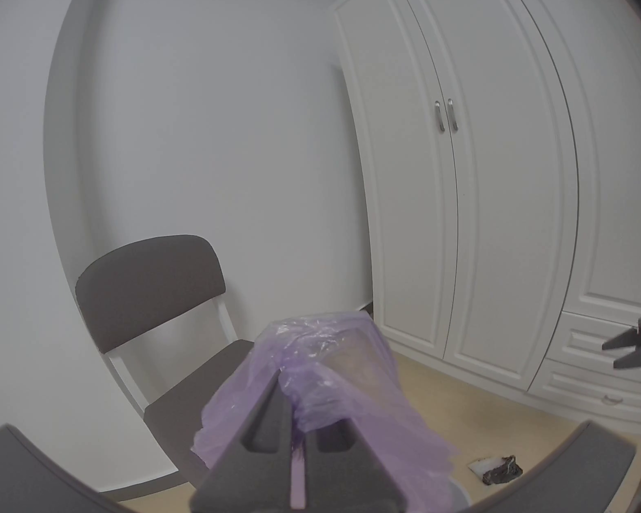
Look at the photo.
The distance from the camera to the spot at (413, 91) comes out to 25.0 in.
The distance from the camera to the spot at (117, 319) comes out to 12.3 in.
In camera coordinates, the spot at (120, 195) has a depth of 19.0 in.
